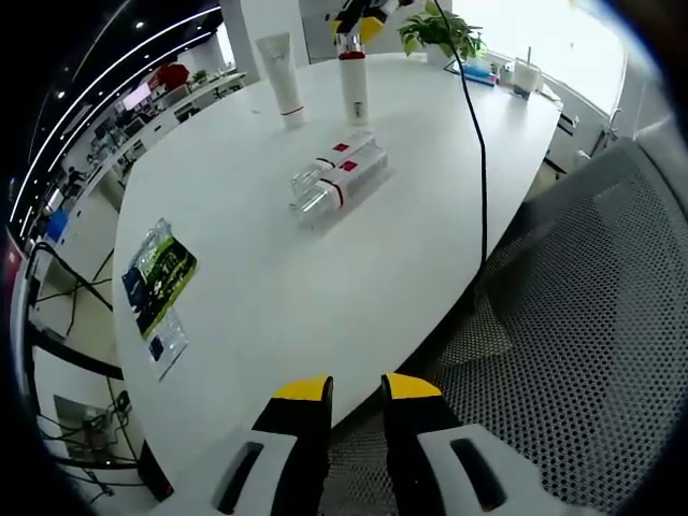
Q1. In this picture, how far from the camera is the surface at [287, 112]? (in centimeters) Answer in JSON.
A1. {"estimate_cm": 30.1}

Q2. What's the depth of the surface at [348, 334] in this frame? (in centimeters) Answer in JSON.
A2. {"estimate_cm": 15.9}

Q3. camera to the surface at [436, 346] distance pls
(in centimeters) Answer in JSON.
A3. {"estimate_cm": 15.2}

